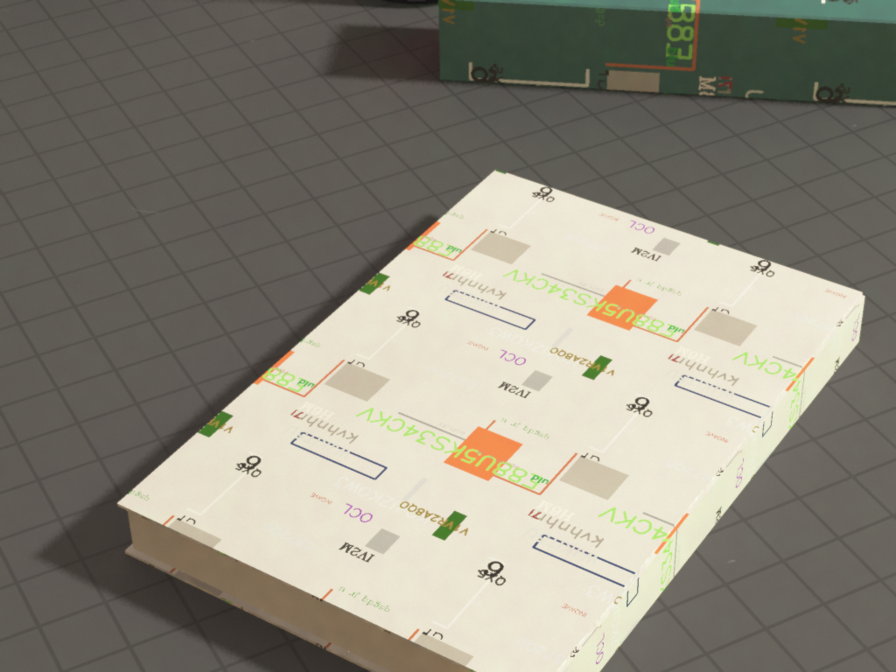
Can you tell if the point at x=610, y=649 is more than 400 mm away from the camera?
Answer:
Yep.
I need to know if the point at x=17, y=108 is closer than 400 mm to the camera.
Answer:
Nope.
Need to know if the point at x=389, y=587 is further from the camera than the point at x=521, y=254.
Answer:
Nope.
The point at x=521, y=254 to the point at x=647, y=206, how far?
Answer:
74 mm.
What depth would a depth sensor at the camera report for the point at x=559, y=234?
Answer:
659 mm.
